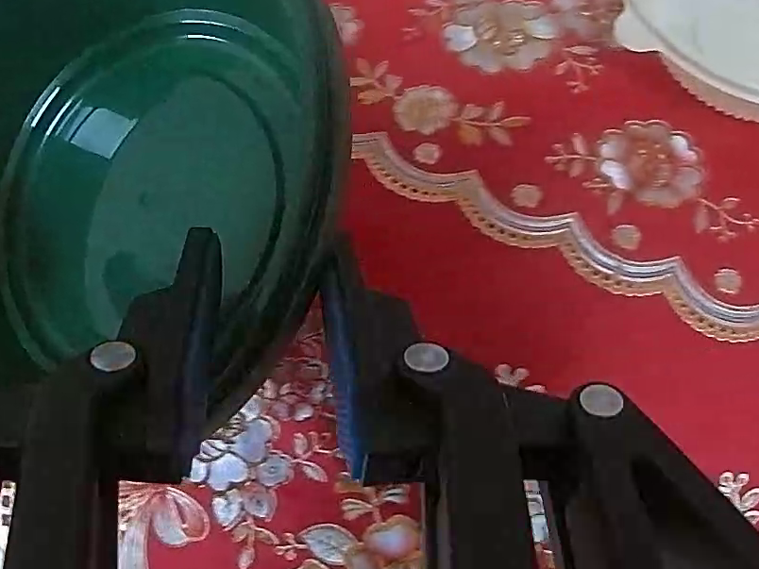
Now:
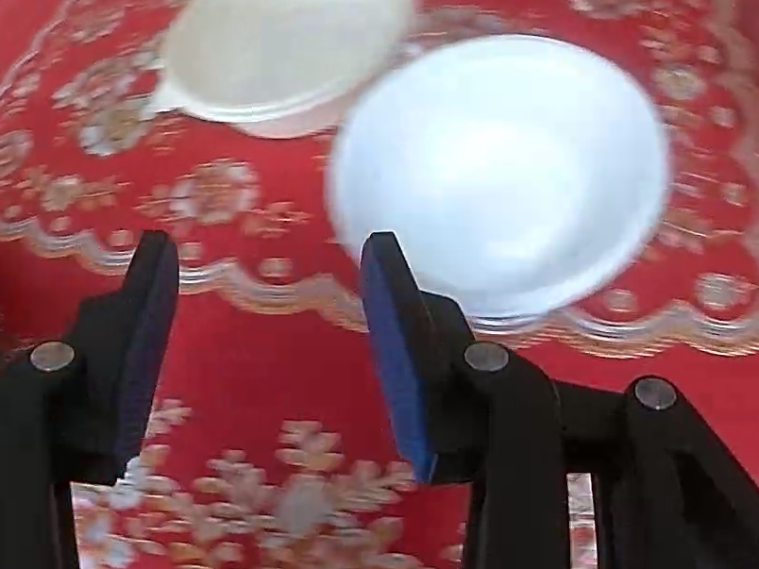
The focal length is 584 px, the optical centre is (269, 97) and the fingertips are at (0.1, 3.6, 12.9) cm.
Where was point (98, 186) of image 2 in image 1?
[480, 112]
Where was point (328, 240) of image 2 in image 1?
out of view
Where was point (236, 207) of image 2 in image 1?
[681, 190]
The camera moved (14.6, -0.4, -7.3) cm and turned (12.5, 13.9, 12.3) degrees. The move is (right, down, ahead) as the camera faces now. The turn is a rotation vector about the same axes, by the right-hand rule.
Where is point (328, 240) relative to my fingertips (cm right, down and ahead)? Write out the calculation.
In image 1: out of view, so can't triangulate
Estimated depth: about 26.3 cm
Right of the camera: about 2.7 cm
Down from the camera: about 6.6 cm
Offset = (right, down, depth) - fingertips = (2.7, 6.6, 26.3) - (0.1, 3.6, 12.9) = (2.6, 3.0, 13.4) cm
Would the fingertips close on that exact spot? no
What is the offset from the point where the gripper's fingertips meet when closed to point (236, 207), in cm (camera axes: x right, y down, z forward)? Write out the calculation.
In image 1: (681, 190)
Lens distortion: too large to triangulate
Estimated depth: about 29.7 cm
Right of the camera = (x - centre x) * depth / focal length = (236 - 269) * 29.7 / 584 = -1.7 cm
Down from the camera = (y - centre y) * depth / focal length = (207 - 97) * 29.7 / 584 = 5.6 cm
Offset = (right, down, depth) - fingertips = (-1.7, 5.6, 29.7) - (0.1, 3.6, 12.9) = (-1.8, 2.0, 16.8) cm
Would the fingertips close on that exact spot? no
